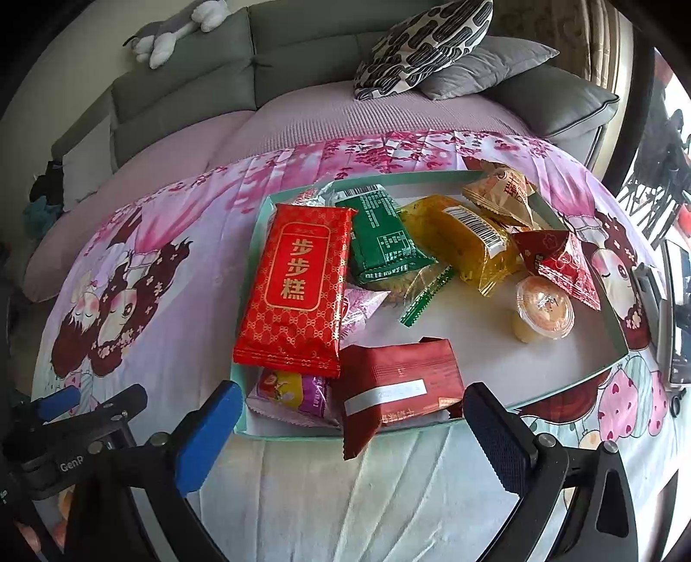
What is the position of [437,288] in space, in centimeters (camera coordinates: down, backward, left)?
(-1.2, -19.3, -6.6)

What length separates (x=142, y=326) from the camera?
0.742ft

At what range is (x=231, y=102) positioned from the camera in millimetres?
719

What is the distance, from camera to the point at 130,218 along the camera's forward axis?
1.179 ft

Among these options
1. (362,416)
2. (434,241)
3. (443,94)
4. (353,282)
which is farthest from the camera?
(443,94)

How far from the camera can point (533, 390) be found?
0.148 metres

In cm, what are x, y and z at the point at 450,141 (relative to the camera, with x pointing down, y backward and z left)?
(-25.9, -34.2, -15.9)

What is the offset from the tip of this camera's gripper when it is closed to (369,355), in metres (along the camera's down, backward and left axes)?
(-0.011, -0.004, -0.009)

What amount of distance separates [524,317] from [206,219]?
0.363 m

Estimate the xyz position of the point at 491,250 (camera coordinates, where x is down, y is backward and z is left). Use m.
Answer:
(-0.037, -0.160, -0.096)

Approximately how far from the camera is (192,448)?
63 mm

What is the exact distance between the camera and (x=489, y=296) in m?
0.191

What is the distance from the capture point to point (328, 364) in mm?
139

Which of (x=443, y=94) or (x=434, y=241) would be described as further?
(x=443, y=94)

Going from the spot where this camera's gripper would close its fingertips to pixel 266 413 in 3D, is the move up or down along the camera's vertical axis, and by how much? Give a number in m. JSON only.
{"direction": "down", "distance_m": 0.032}

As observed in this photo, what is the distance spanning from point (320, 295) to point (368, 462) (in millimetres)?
106

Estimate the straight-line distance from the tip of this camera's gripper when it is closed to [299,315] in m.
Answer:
0.045

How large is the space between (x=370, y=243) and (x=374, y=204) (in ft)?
0.131

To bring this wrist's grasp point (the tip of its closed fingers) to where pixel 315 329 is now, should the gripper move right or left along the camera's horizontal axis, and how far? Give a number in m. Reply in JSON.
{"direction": "left", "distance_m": 0.020}

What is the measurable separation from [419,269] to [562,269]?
108mm

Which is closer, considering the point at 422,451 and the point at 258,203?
the point at 422,451

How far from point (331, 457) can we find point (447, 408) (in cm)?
7.8

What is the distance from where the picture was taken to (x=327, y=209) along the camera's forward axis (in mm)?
174

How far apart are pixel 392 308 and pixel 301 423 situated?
0.344ft

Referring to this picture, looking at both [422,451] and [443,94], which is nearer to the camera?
[422,451]

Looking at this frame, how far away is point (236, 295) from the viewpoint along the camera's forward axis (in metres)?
0.228

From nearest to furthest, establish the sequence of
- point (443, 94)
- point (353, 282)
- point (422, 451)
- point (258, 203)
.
1. point (422, 451)
2. point (353, 282)
3. point (258, 203)
4. point (443, 94)
